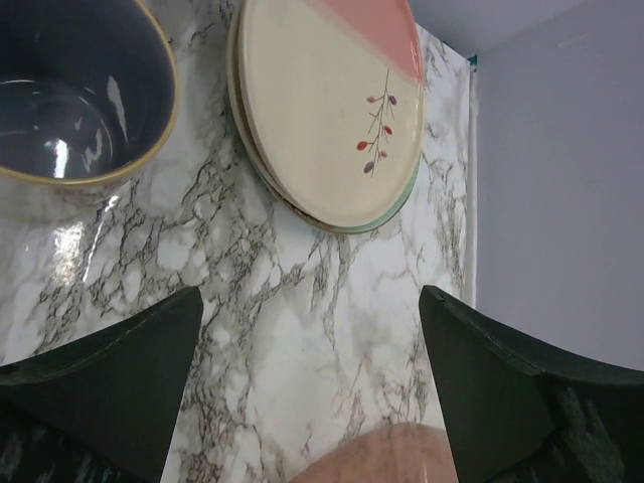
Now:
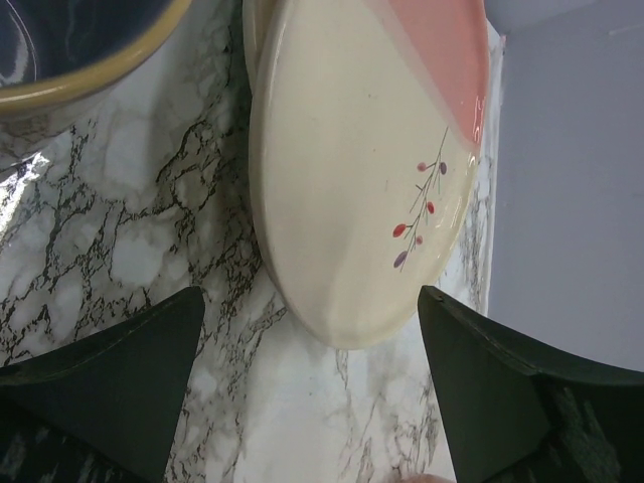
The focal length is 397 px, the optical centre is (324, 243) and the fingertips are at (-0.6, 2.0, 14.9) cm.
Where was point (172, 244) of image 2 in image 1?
[194, 242]
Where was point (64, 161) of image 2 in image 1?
[127, 196]
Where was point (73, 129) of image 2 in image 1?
[131, 178]
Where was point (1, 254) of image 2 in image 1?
[95, 252]
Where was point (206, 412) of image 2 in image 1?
[224, 355]
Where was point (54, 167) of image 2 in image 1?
[122, 200]
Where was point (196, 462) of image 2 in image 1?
[219, 389]
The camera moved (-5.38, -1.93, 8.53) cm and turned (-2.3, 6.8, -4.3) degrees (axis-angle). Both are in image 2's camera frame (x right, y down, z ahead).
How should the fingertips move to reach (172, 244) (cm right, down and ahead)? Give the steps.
In image 1: (194, 242)
Lens distortion: small
With the camera's turn undone = (194, 242) rotated by (2.3, -6.8, 4.3) degrees = (140, 214)
Parallax in x = 140 - 172 = -32 px
Pixels from centre = 140 - 324 = -184 px
Depth = (focal length · move right - pixels from centre · move ahead) / parallax = (397 · (-5.38) - (-184) · 8.53) / (-32) = (-2135.86 - (-1569.52)) / (-32) = -566.34 / (-32) = 17.7 cm
Right of the camera = (x - centre x) · depth / focal length = (172 - 324) · 17.7 / 397 = -6.8 cm
Down from the camera = (y - centre y) · depth / focal length = (244 - 243) · 17.7 / 397 = 0.0 cm
From the fingertips = (right, down, depth) - fingertips = (-6.8, 0.0, 17.7) - (-0.6, 2.0, 14.9) = (-6.2, -2.0, 2.8) cm
If I closed now, would that point be between the fingertips? no
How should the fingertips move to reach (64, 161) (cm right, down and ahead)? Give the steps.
In image 1: (127, 196)
Lens distortion: small
With the camera's turn undone = (127, 196) rotated by (2.3, -6.8, 4.3) degrees = (68, 158)
Parallax in x = 68 - 64 = 4 px, too small to triangulate
Depth by eye ≈ 14.8 cm
Right of the camera = (x - centre x) · depth / focal length = (64 - 324) · 14.8 / 397 = -9.7 cm
Down from the camera = (y - centre y) · depth / focal length = (161 - 243) · 14.8 / 397 = -3.1 cm
From the fingertips = (right, down, depth) - fingertips = (-9.7, -3.1, 14.8) - (-0.6, 2.0, 14.9) = (-9.1, -5.1, -0.1) cm
If I closed now, would that point be between the fingertips? no
